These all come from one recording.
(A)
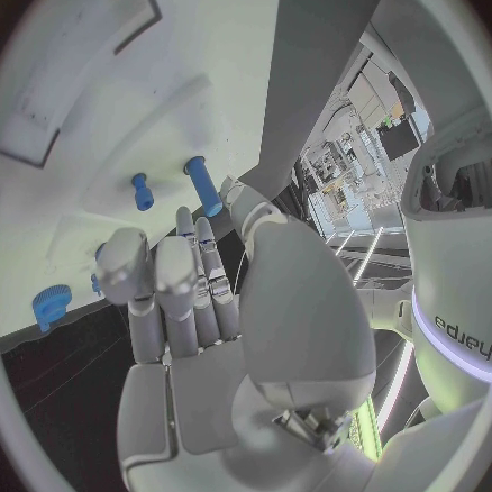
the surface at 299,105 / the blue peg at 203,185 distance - 5.8 inches.
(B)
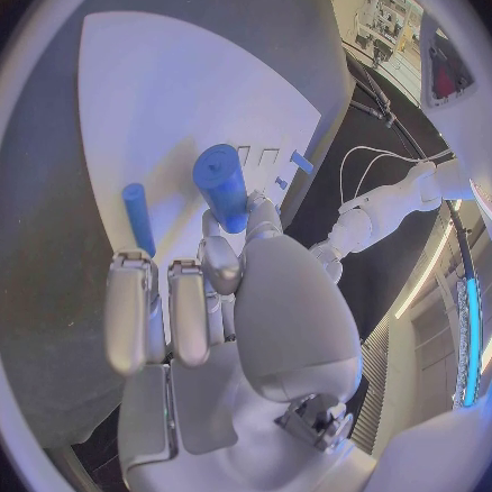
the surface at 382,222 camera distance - 11.3 inches.
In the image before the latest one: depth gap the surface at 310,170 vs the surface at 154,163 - 108.4 inches.
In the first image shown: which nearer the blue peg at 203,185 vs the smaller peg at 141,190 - The smaller peg.
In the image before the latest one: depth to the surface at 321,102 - 6.8 inches.
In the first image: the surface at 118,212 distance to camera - 4.2 inches.
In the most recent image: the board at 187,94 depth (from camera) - 2.9 inches.
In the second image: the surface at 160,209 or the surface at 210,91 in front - The surface at 210,91.
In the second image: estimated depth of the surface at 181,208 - 5.1 inches.
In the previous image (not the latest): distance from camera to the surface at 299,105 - 6.0 inches.
